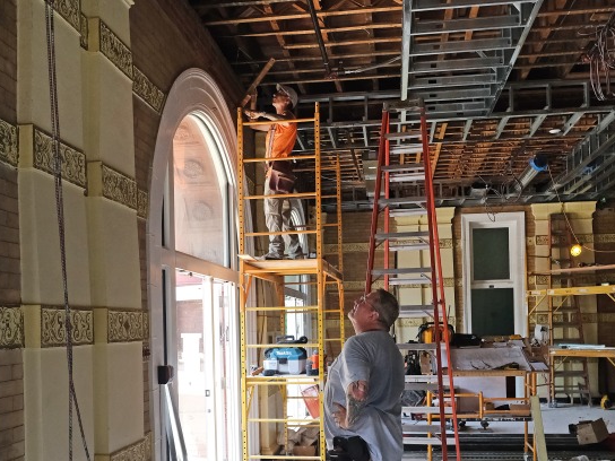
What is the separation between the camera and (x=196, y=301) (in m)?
7.53

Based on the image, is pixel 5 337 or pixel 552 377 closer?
pixel 5 337

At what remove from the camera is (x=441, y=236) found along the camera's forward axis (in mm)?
15276

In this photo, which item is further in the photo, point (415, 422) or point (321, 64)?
point (415, 422)

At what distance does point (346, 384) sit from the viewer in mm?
4062

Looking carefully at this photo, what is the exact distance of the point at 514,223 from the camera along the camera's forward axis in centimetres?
1537

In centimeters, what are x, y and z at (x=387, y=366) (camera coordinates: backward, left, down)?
(-422, -48, 82)

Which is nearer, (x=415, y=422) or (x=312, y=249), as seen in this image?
(x=415, y=422)

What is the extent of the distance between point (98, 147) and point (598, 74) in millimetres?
5354

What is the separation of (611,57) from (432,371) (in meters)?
3.86

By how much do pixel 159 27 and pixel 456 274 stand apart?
1108 centimetres

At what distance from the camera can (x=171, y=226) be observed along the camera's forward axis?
571 centimetres

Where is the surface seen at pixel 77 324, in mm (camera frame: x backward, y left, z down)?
(-3600, 1165, 478)

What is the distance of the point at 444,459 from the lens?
5.09 m

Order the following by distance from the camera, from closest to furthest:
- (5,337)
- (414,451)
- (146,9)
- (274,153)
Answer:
(5,337)
(146,9)
(274,153)
(414,451)

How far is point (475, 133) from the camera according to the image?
10.6 meters

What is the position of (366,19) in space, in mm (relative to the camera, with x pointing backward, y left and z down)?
(-6665, -562, -1994)

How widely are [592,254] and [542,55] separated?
9.00 m

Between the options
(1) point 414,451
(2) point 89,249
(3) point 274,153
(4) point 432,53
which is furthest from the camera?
(1) point 414,451

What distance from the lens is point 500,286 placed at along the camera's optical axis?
50.3 ft

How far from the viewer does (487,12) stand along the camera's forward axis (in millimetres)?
6574

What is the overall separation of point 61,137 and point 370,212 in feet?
42.8

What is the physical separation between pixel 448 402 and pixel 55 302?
7240mm
